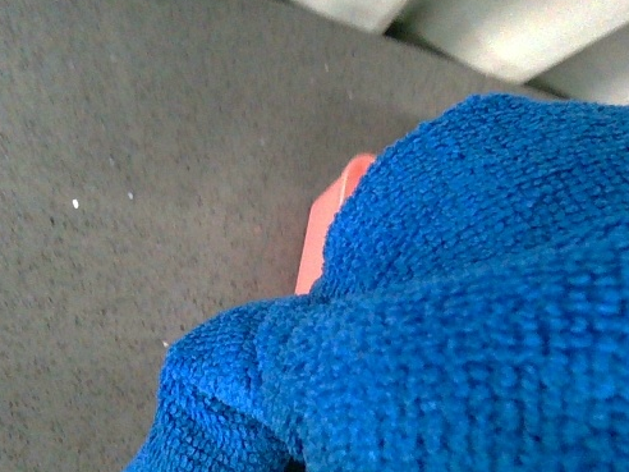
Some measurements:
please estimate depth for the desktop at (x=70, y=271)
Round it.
The camera is 36 centimetres from the desktop at (x=70, y=271).
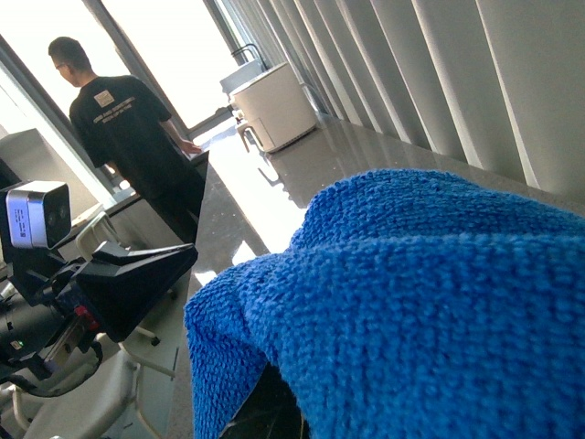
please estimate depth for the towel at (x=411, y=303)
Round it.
The camera is 6 centimetres from the towel at (x=411, y=303).
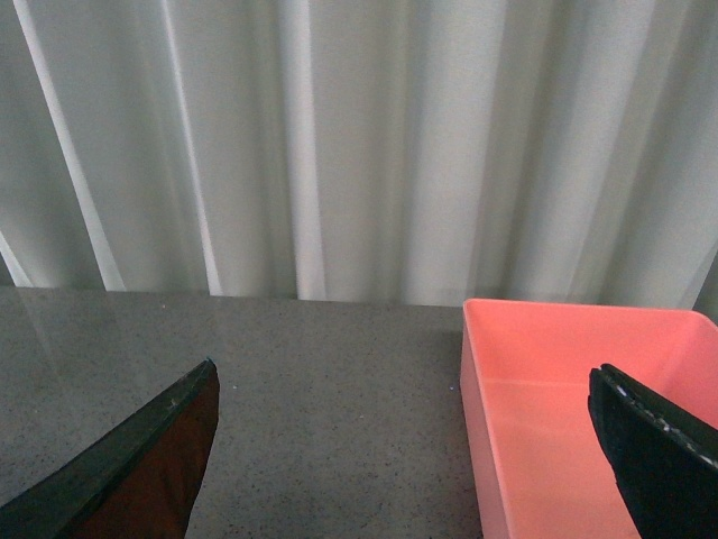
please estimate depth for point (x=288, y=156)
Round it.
The camera is 58 centimetres from point (x=288, y=156).
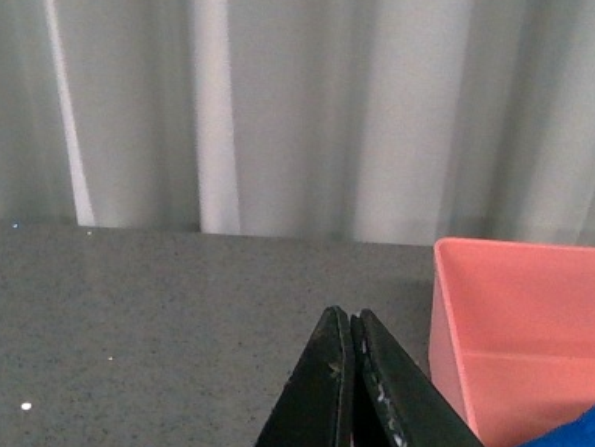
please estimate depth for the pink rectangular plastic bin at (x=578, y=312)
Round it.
The camera is 50 centimetres from the pink rectangular plastic bin at (x=578, y=312).
